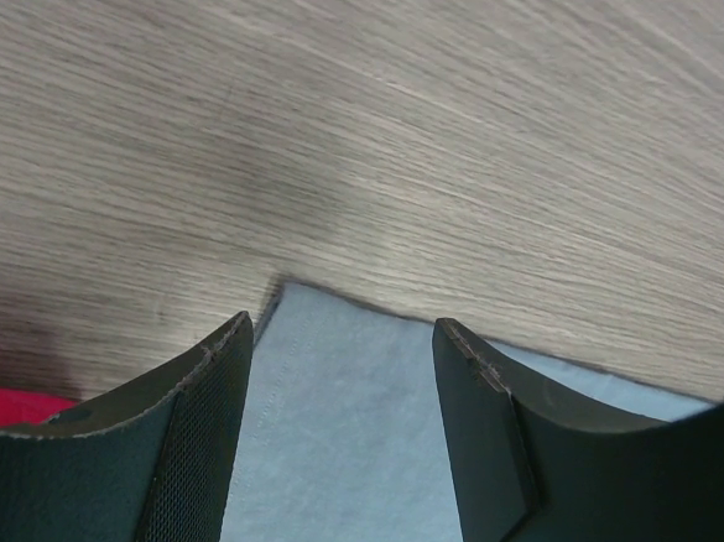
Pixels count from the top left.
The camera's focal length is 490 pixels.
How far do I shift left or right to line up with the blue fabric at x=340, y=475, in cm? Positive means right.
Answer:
-0.4
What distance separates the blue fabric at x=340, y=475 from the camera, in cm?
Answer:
22.2
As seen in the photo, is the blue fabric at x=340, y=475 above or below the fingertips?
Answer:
below
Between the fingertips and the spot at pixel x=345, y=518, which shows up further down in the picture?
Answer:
the spot at pixel x=345, y=518
